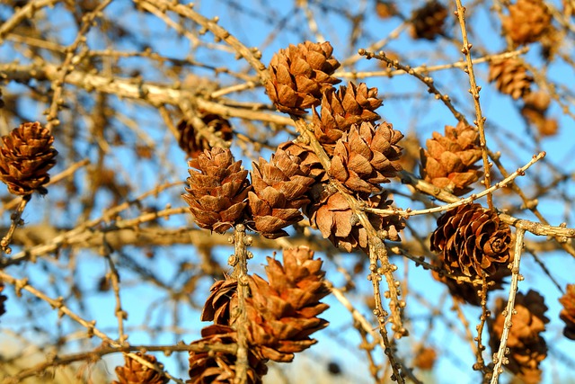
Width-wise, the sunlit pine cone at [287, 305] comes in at 2 centimeters.
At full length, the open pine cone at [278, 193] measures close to 3 centimeters.
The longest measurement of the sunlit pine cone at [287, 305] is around 3 centimeters.
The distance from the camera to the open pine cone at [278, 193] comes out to 27 centimeters.
